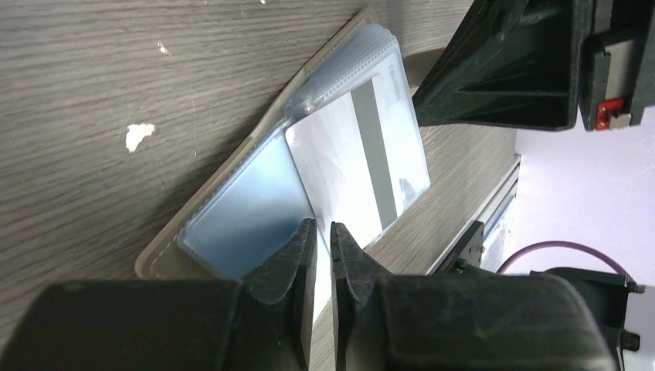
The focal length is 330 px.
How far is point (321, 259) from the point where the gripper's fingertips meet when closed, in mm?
19

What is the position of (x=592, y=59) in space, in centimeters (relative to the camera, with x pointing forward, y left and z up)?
(11.4, -9.2, 4.4)

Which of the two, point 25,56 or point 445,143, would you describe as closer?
point 25,56

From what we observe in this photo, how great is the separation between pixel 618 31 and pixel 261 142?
0.128 meters

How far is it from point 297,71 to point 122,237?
9.3 cm

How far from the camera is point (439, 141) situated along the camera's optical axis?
0.277 metres

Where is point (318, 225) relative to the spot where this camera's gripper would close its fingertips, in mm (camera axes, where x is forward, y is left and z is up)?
(1, 2, 1)

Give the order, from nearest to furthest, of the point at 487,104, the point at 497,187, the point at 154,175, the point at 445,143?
the point at 154,175, the point at 487,104, the point at 445,143, the point at 497,187

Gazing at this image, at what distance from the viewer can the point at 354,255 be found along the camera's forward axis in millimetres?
99

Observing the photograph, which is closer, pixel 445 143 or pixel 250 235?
pixel 250 235

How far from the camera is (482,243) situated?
16.46 inches

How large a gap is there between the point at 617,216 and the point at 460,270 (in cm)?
33.2

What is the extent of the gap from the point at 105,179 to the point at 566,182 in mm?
610

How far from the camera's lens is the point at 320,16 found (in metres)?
0.148

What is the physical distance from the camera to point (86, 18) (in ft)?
0.281

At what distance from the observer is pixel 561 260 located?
0.559m

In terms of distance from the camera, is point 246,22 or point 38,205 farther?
point 246,22

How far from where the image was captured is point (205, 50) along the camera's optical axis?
112 mm

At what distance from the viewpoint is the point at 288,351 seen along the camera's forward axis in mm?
65

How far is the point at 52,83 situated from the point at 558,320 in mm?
112

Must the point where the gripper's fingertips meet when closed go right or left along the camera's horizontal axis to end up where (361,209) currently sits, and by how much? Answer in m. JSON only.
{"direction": "right", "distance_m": 0.019}

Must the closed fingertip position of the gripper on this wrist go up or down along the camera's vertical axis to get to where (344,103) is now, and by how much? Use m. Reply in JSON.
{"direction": "up", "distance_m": 0.053}

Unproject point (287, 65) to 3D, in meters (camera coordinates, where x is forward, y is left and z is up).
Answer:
(0.140, 0.017, 0.051)

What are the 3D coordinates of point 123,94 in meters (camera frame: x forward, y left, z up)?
(0.096, 0.059, 0.027)

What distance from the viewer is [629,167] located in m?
0.460

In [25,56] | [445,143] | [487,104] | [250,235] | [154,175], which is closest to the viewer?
[25,56]

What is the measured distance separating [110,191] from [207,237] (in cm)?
3.3
